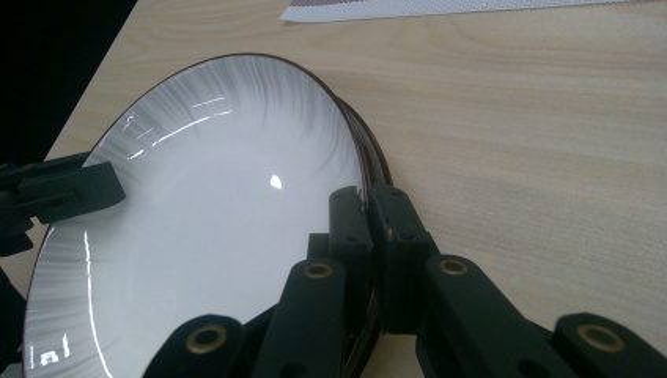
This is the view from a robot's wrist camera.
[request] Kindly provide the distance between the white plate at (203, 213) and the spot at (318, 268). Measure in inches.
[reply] 5.7
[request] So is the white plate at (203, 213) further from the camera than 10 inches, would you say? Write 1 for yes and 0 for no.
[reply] 0
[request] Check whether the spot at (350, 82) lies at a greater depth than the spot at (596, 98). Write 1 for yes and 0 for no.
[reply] 1
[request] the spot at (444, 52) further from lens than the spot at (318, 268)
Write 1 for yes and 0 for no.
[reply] 1
